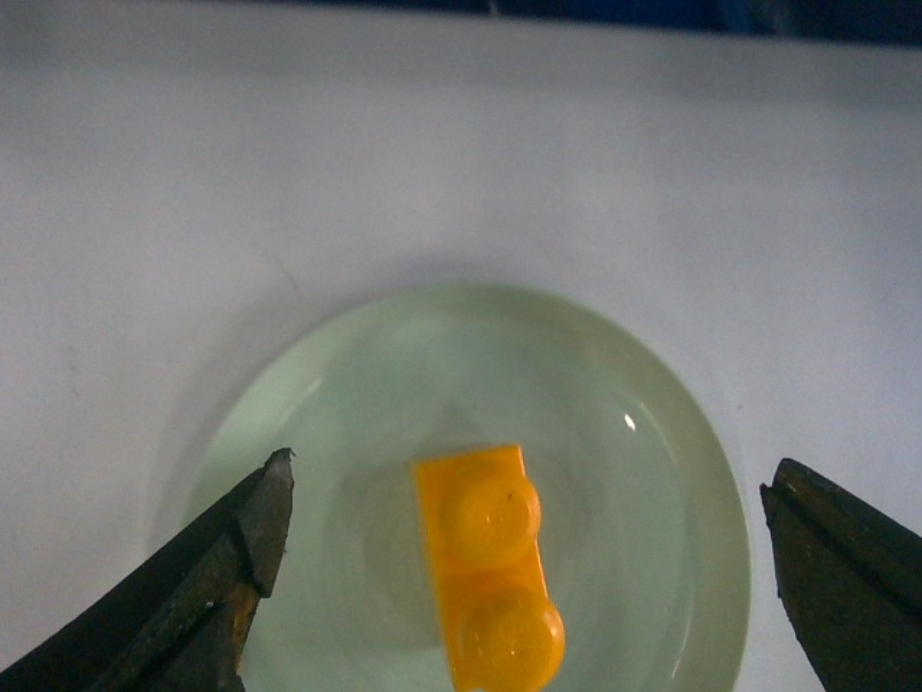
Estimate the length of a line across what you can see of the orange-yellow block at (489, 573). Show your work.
Physical span ≈ 2.9 cm
Edges: (433, 584), (541, 564)
Apparent span = √((541 − 433)² + (584 − 564)²) = 110 px
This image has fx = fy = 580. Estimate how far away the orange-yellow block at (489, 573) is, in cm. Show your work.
Depth = focal length × physical span / apparent span = 580 × 2.9 / 110 = 15.3 cm
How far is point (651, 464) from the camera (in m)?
0.21
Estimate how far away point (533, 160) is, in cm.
22.8
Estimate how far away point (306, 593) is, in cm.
18.0
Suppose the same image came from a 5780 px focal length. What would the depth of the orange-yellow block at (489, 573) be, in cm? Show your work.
Depth = focal length × physical span / apparent span = 5780 × 2.9 / 110 = 152.4 cm
